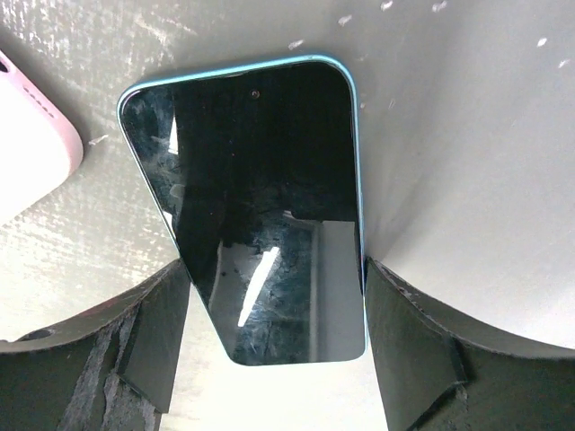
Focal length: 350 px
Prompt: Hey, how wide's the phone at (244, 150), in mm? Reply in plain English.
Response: 70 mm, roughly.

